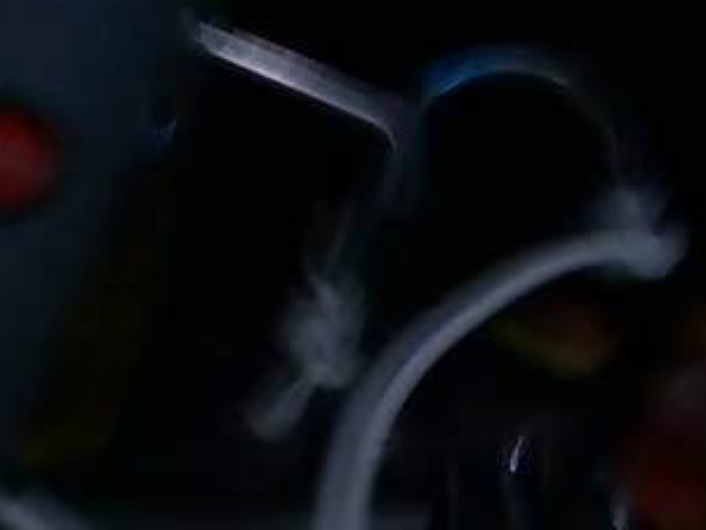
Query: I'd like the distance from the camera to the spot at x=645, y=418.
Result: 735 millimetres
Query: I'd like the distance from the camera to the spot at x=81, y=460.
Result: 481 millimetres
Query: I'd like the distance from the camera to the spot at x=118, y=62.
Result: 365 millimetres
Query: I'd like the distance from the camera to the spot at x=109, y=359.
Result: 484 millimetres
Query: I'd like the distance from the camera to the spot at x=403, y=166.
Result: 517 millimetres
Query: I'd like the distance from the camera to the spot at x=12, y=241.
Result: 364 millimetres
